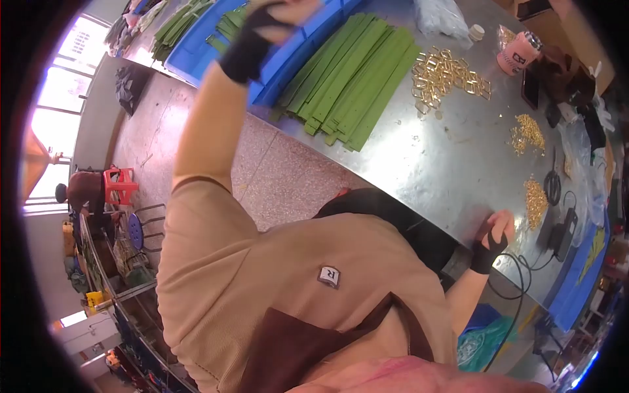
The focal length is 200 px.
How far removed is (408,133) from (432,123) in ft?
0.220

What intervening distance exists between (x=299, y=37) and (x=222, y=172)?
306 millimetres

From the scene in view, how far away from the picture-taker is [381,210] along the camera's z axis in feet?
1.815

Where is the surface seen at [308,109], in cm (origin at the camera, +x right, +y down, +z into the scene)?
(-4.8, -17.2, 37.5)

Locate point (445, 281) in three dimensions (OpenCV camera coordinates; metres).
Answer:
(0.644, 0.490, 0.937)

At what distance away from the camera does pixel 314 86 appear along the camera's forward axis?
0.370 m

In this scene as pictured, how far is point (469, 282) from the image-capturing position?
0.323 m

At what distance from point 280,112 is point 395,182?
29.7 centimetres

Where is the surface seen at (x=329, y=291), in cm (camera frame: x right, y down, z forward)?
(-0.3, 9.8, 18.7)

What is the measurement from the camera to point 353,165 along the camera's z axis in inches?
16.24

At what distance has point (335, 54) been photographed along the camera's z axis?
0.368m

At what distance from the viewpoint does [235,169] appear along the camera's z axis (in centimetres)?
130.0

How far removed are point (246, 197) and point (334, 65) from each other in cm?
112.6

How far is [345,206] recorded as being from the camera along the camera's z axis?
0.539 meters

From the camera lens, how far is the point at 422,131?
390 mm

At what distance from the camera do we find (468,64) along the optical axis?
360 mm

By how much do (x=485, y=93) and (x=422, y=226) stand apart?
1.363ft

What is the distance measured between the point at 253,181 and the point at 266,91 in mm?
992
